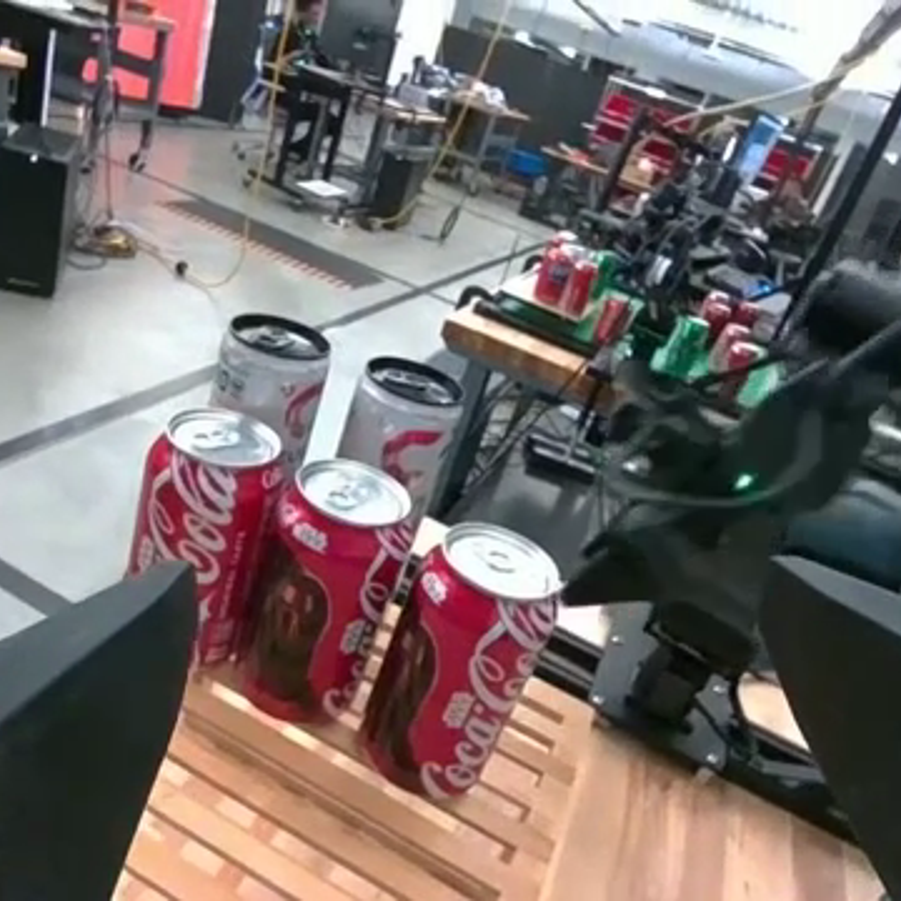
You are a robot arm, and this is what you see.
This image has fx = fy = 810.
[request] Tell me: which way should the gripper move sideways to line up with the red canned beverage at pixel (344, 534), left or right?
[reply] left
[request] Does moving the gripper forward 500 mm result in the fingertips stopping short of the red canned beverage at pixel (344, 534)? (Y/N)
[reply] N
